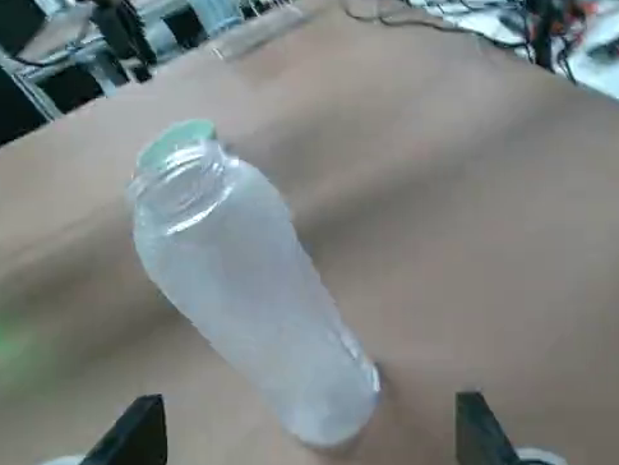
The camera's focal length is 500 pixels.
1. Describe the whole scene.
A cloudy, translucent bottle with a pale green top is on a plain brown surface, between the dark tips of a gripper at the lower edge. Dark cables and assorted equipment are visible in the blurry background. A faint green glow shows at the left side.
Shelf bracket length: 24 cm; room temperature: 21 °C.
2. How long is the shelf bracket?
24 cm
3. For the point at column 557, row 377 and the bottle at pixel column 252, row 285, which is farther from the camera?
the point at column 557, row 377
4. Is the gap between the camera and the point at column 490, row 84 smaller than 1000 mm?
yes
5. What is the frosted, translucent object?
It is a bottle.
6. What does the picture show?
A frosted, translucent bottle with a green top stands on a brown surface, with two dark gripper fingers at the bottom edge.
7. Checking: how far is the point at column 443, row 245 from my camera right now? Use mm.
around 480 mm
